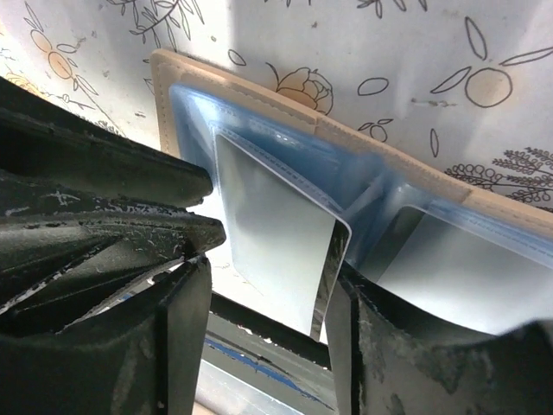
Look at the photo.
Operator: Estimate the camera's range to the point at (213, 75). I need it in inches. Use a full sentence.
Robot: The estimated depth of the point at (213, 75) from the camera is 4.4 in.
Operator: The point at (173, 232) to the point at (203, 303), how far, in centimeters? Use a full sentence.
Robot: As the crow flies, the point at (173, 232) to the point at (203, 303) is 3.3 cm.
